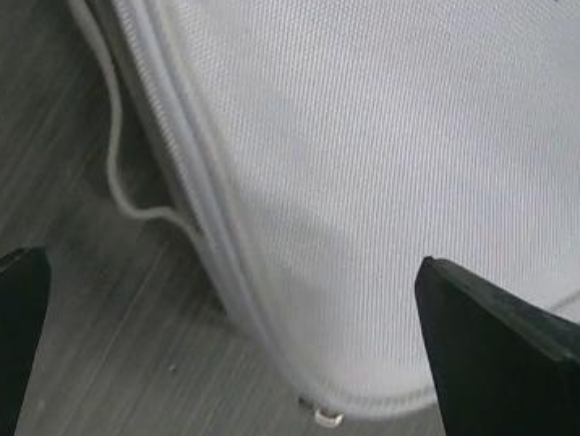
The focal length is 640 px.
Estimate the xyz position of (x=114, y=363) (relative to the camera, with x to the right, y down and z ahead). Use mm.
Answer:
(-72, 60, 258)

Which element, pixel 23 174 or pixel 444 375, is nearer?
pixel 444 375

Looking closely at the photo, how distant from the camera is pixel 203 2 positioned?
0.557 ft

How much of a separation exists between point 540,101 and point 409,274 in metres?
0.07

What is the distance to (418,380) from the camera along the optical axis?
0.20 meters

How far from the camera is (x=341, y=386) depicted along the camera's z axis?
18.9cm

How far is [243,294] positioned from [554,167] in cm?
11.2

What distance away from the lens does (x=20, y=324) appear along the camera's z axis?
127 millimetres

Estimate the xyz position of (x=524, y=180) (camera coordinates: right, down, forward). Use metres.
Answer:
(0.075, -0.012, 0.209)

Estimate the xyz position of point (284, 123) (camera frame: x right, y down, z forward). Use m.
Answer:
(-0.002, -0.027, 0.179)

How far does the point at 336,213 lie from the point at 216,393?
12.5cm

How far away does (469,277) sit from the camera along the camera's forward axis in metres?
0.13

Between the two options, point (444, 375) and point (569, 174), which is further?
point (569, 174)

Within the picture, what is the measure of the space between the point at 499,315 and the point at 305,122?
91 millimetres

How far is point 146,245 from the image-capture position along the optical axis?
0.853ft

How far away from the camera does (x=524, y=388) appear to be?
98 mm

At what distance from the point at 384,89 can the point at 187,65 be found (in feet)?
0.20

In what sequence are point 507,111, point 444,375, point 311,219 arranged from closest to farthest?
point 444,375
point 311,219
point 507,111

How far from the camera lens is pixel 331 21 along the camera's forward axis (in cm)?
18.4

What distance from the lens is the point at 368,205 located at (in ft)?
0.62

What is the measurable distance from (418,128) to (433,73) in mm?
18

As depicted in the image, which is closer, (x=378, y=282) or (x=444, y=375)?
(x=444, y=375)

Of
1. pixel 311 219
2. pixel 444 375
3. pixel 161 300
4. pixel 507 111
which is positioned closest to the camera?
pixel 444 375
